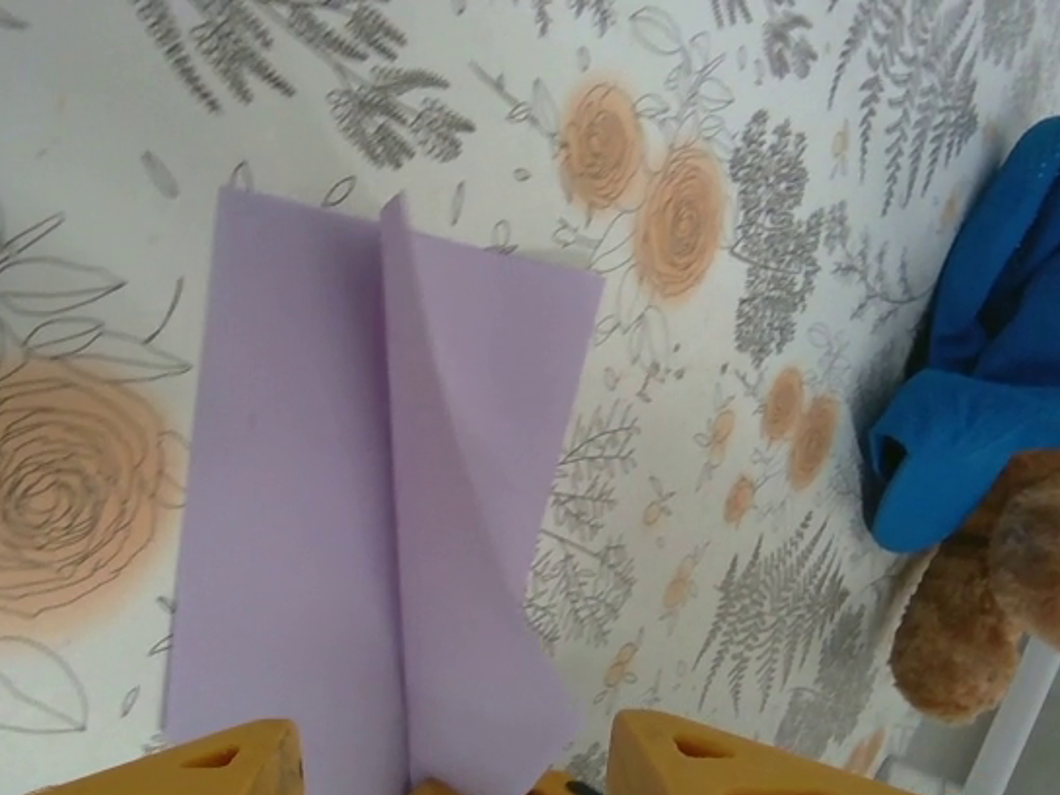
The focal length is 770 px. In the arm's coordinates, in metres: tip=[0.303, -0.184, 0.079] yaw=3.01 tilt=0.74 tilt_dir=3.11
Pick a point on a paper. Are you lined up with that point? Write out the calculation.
Paper: pixel (312, 486)
Where the gripper would land if lowered straight down: (202, 559)
Gap right in the image: about 0.025 m
Gap up in the image: about 0.007 m
Image right, in the arm's axes = (cos(yaw), sin(yaw)) = (cos(3.01), sin(3.01)) = (-0.991, 0.131)
Image up, in the arm's axes = (-sin(yaw), cos(yaw)) = (-0.131, -0.991)
Move = gap right * image right + gap up * image up = 0.025 * (-0.991, 0.131) + 0.007 * (-0.131, -0.991) = (-0.026, -0.004) m
Target = tip + move = (0.303, -0.184) + (-0.026, -0.004) = (0.277, -0.188) m
Distance to move = sqrt((-0.026)^2 + (-0.004)^2) = 0.026 m
Lined up (within 0.02 m)? 0.026 >= 0.02, so no
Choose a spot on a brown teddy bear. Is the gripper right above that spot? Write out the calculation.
Brown teddy bear: pixel (992, 603)
Where the gripper would land if lowered straight down: (202, 559)
Gap right in the image: about 0.416 m
Gap up in the image: about -0.166 m
Image right, in the arm's axes = (cos(yaw), sin(yaw)) = (cos(3.01), sin(3.01)) = (-0.991, 0.131)
Image up, in the arm's axes = (-sin(yaw), cos(yaw)) = (-0.131, -0.991)
Move = gap right * image right + gap up * image up = 0.416 * (-0.991, 0.131) + (-0.166) * (-0.131, -0.991) = (-0.391, 0.219) m
Target = tip + move = (0.303, -0.184) + (-0.391, 0.219) = (-0.088, 0.035) m
Distance to move = sqrt((-0.391)^2 + 0.219^2) = 0.448 m
Lined up (within 0.02 m)? 0.448 >= 0.02, so no
